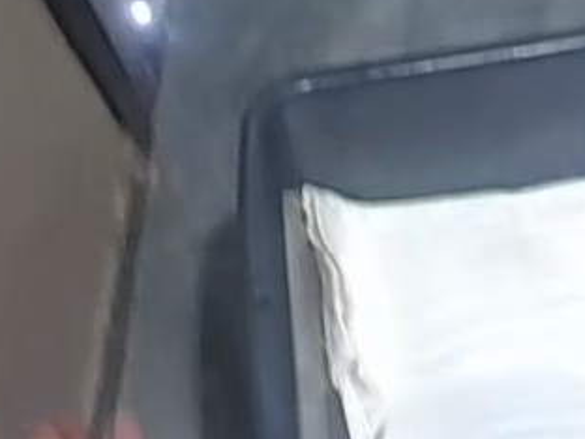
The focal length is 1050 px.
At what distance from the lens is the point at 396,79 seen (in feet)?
2.419

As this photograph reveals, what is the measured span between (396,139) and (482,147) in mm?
73

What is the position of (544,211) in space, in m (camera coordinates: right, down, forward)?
(0.198, -0.006, 0.808)

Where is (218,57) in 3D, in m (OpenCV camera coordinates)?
(-0.108, -0.242, 1.577)

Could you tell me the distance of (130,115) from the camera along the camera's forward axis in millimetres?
1457

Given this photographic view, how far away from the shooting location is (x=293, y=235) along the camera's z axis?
77.7cm

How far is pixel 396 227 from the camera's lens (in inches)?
32.30

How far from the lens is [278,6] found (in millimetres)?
1561

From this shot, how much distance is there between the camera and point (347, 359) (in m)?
0.734

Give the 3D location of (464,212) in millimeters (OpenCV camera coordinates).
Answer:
(136, -5, 822)

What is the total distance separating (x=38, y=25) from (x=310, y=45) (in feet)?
2.042

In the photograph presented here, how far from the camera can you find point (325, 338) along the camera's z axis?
74.7cm

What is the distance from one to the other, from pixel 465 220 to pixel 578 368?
15.0cm

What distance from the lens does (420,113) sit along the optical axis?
760 millimetres

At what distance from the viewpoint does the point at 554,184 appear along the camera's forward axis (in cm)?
81.9

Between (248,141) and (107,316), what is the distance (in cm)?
71.5
